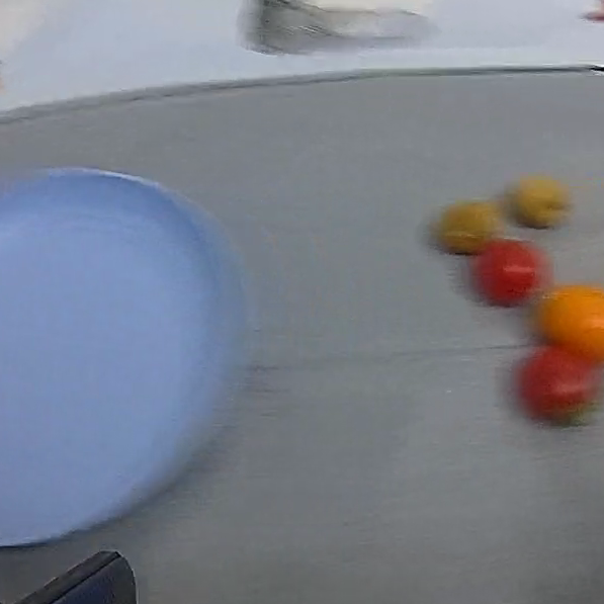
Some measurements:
### Does the red tomato @ column 510, row 270 span less than 0.016 m in width? Write 1 for yes and 0 for no.
0

### If we moved the red tomato @ column 510, row 270 instead of the camera, which way sideways would it need to go to be horizontally centred in the photo?
left

### Relative to the small yellow fruit @ column 465, row 225, where is the red tomato @ column 510, row 270 along the camera's left/right, up/down and forward/back axes? Answer in meters.
right: 0.018 m, down: 0.024 m, back: 0.017 m

